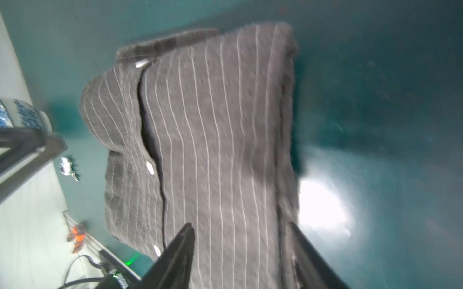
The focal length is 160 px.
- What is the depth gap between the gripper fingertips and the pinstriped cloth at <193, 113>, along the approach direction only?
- 5.6 centimeters.
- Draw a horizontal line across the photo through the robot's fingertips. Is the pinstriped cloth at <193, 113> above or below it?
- Above.
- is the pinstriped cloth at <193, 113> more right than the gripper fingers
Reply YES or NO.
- NO.
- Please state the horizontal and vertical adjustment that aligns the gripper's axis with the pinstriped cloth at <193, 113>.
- 2.8 centimeters to the left and 5.0 centimeters up.
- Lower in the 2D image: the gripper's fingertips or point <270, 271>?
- Point <270, 271>.
